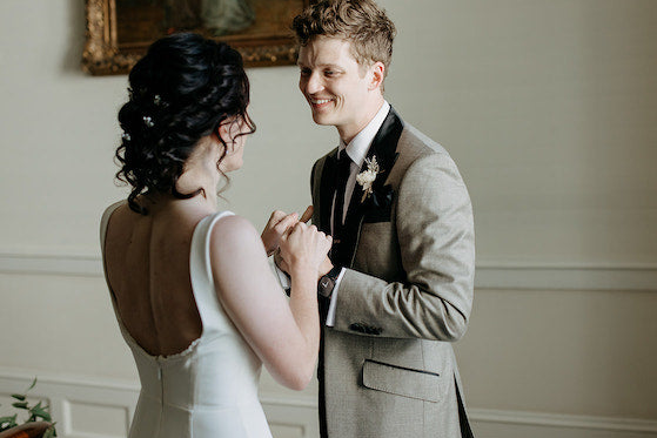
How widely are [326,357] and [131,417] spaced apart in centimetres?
220

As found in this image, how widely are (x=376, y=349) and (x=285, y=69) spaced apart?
1899 millimetres

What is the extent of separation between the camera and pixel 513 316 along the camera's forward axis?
3361 millimetres

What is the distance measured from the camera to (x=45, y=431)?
7.35 feet

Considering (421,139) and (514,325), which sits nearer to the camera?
(421,139)

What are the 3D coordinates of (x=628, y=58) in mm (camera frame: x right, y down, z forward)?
(1120, -603, 3147)

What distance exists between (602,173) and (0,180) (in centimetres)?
288

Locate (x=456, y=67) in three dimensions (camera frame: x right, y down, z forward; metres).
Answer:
(0.51, -0.61, 3.35)

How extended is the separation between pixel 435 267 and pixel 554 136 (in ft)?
5.11

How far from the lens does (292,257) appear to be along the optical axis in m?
1.73

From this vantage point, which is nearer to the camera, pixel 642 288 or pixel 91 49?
pixel 642 288

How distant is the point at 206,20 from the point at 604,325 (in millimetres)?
2141

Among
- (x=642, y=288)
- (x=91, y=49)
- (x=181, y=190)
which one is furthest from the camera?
(x=91, y=49)

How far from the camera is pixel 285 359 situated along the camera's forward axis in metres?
1.62

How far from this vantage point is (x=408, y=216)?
1.93 metres

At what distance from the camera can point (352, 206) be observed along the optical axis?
205 centimetres

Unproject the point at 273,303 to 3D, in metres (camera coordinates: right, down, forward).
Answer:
(-0.11, 0.16, 1.59)

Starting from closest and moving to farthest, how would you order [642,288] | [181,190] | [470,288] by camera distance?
[181,190] → [470,288] → [642,288]

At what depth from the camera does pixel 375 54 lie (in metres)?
2.04

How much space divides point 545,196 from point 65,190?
228cm

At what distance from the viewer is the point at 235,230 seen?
5.08 ft

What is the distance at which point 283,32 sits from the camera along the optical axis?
11.8ft
